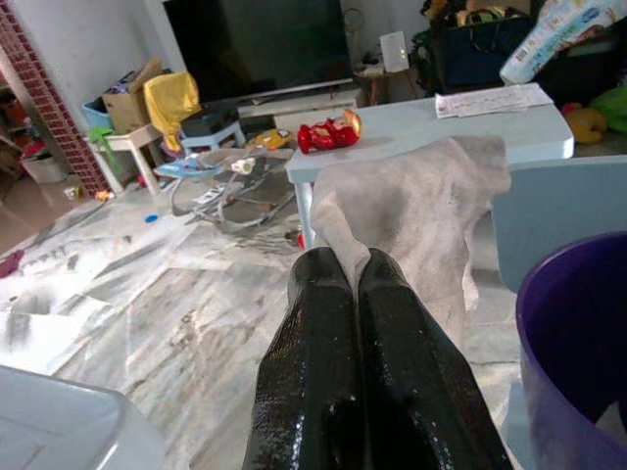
the spot at [566, 430] camera depth:
30 cm.
measured depth of the spot at [442, 193]:
13 cm.
the spot at [401, 233] camera depth:
12 cm.
the spot at [182, 276] camera range:
154 cm.
the spot at [401, 233] / the spot at [520, 230] distance:
46 cm.
